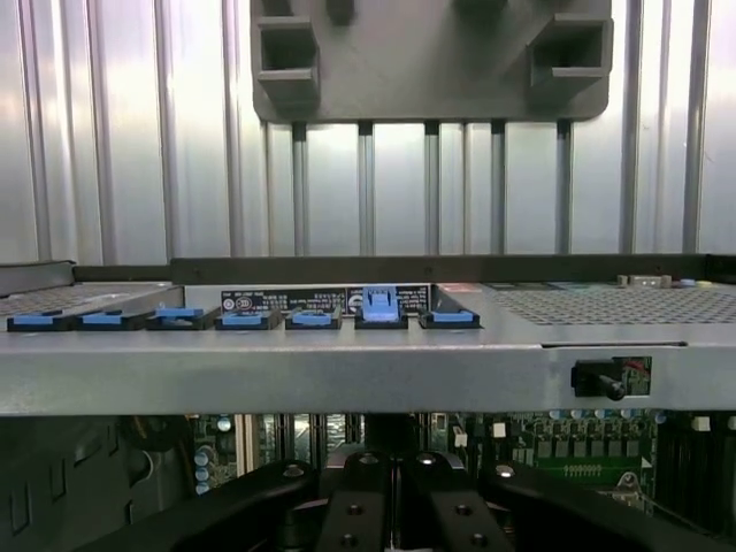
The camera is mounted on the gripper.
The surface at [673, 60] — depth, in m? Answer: 0.267 m
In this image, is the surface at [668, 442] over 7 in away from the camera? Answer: yes
